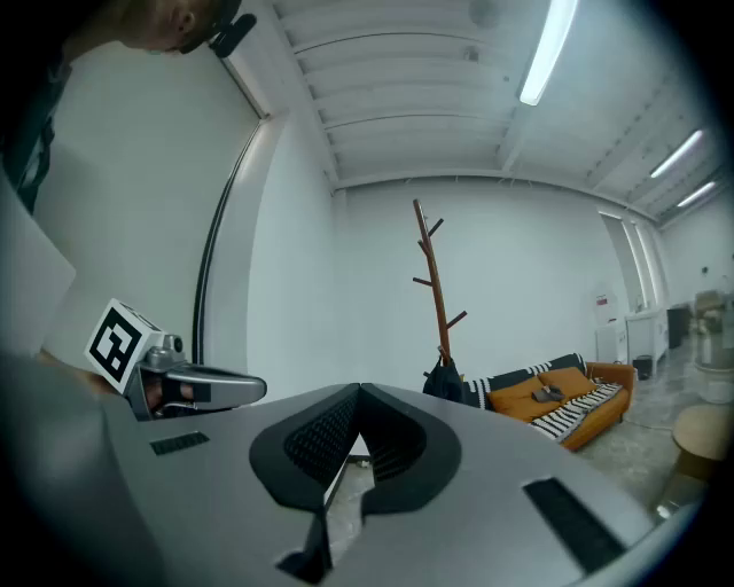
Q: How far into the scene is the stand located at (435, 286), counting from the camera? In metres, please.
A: 0.616 metres
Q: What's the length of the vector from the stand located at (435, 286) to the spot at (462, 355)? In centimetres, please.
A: 97.7 centimetres
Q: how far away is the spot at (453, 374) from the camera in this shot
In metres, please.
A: 0.492 metres
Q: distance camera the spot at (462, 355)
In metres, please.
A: 1.253 metres
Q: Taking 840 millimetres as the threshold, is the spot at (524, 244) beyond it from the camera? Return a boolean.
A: true
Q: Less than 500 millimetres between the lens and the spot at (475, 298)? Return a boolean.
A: false
